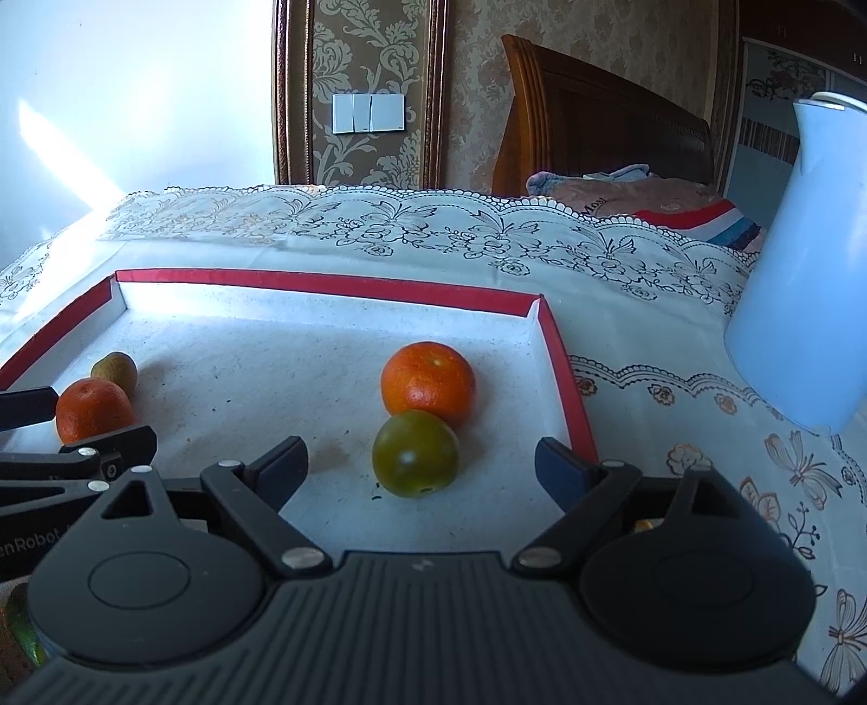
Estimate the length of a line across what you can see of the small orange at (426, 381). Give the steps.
True span ≈ 4.2 cm
Edge pixels: (382, 372), (475, 391)
Span in pixels = √((475 - 382)² + (391 - 372)²) = 95 px
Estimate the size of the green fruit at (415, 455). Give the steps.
True span ≈ 3.3 cm
Edge pixels: (415, 410), (415, 497)
Span in pixels = 497 - 410 = 87 px
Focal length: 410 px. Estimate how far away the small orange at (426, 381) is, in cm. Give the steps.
Depth = focal length × true span / span in pixels = 410 × 4.2 / 95 = 18.1 cm
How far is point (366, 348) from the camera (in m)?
0.232
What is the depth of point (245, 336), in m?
0.239
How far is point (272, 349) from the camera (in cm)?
23.0
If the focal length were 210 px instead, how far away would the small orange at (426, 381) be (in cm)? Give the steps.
Depth = focal length × true span / span in pixels = 210 × 4.2 / 95 = 9.3 cm
